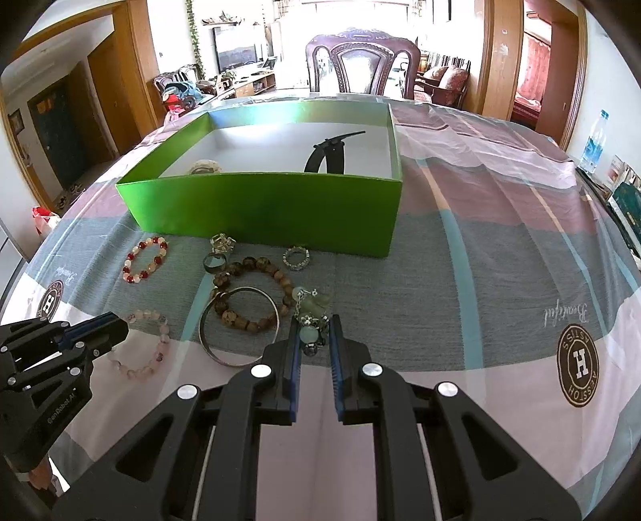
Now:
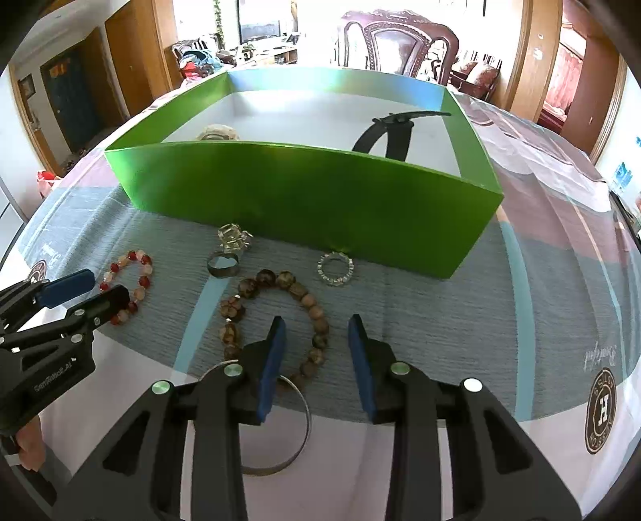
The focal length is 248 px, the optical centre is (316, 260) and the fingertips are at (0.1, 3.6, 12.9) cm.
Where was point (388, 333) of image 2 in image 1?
[337, 300]
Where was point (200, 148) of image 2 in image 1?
[193, 180]
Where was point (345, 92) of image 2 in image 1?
[305, 122]
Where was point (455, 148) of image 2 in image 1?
[390, 156]
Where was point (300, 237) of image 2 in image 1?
[270, 238]
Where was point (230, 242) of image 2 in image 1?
[219, 246]
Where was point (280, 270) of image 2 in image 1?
[258, 257]
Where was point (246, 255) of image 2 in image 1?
[232, 256]
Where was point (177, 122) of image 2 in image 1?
[170, 159]
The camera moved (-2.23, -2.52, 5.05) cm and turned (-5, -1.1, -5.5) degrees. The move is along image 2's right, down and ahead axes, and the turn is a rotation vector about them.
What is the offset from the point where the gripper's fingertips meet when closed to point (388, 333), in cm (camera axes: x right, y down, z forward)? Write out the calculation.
Same point in image 1: (337, 300)
Lens distortion: too large to triangulate
Depth ≈ 12.6 cm
Right of the camera ≈ 3.9 cm
Down from the camera ≈ 3.9 cm
Offset = (right, down, depth) - fingertips = (3.9, 3.9, 12.6) - (0.1, 3.6, 12.9) = (3.8, 0.3, -0.3) cm
If I closed now, would that point be between the fingertips? maybe
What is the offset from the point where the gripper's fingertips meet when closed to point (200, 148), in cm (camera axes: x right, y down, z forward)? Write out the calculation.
Same point in image 1: (193, 180)
Lens distortion: too large to triangulate
Depth ≈ 11.1 cm
Right of the camera ≈ -6.2 cm
Down from the camera ≈ -6.0 cm
Offset = (right, down, depth) - fingertips = (-6.2, -6.0, 11.1) - (0.1, 3.6, 12.9) = (-6.3, -9.6, -1.8) cm
If I closed now, would that point be between the fingertips? no
